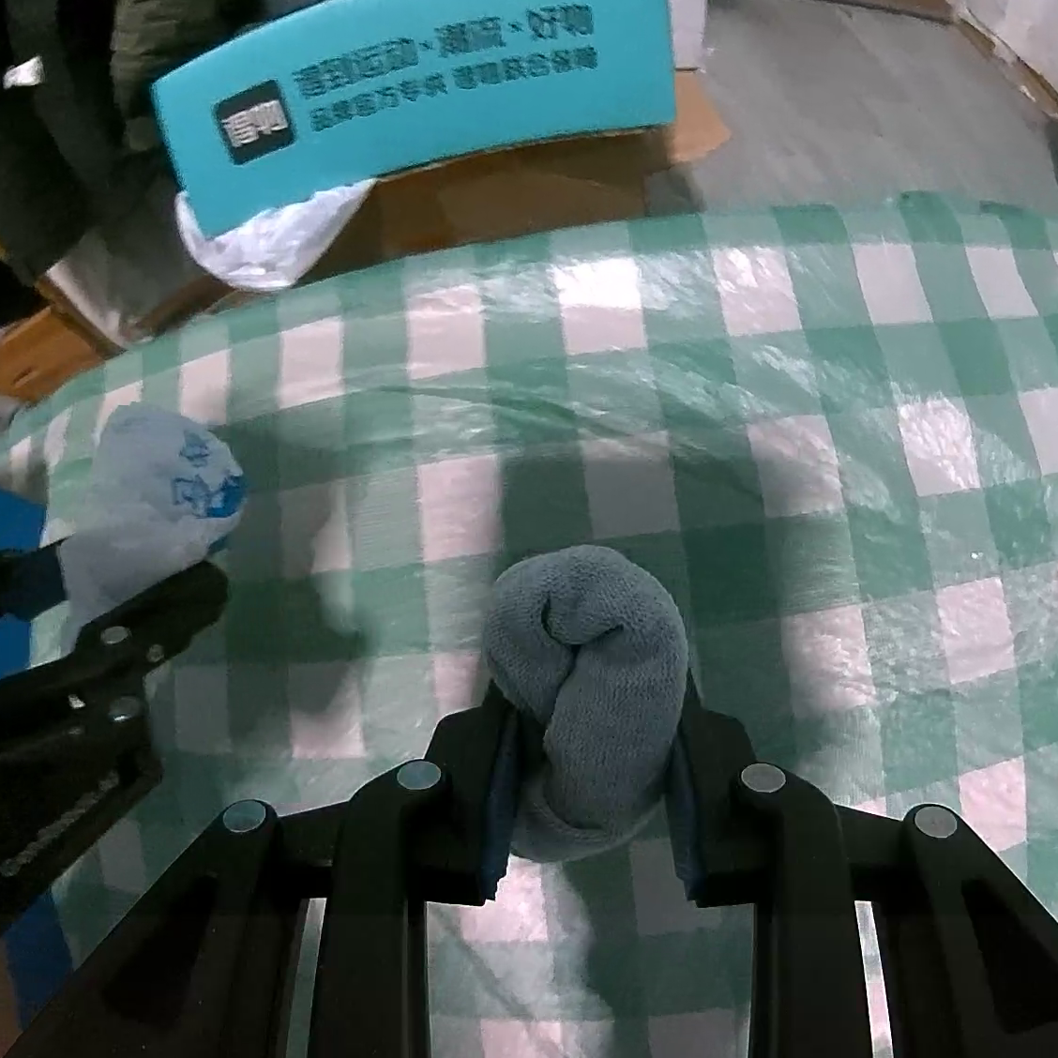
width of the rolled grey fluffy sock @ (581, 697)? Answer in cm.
2.9
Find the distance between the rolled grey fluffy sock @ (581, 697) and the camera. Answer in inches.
3.6
